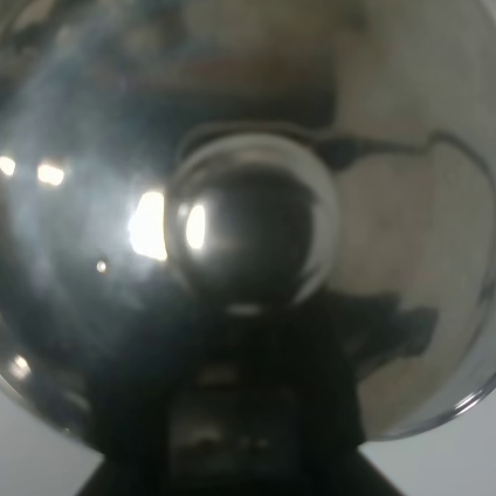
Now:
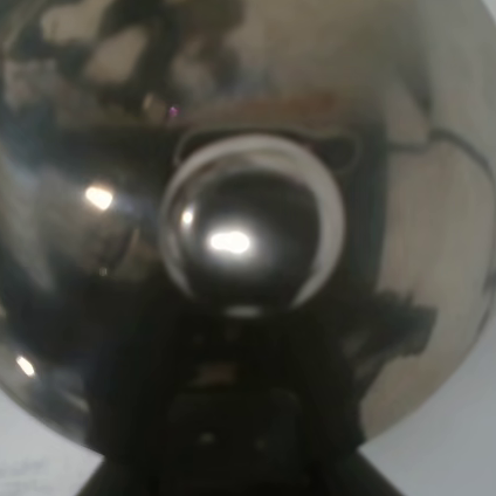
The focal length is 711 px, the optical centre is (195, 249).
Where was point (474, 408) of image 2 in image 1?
out of view
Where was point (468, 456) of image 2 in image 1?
out of view
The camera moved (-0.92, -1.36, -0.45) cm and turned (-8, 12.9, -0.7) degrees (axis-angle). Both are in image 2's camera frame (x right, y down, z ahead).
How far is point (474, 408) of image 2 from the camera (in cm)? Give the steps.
In image 1: out of view, so can't triangulate
Estimated depth ≈ 50.1 cm
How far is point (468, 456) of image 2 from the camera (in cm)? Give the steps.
In image 1: out of view, so can't triangulate
Estimated depth ≈ 50.3 cm
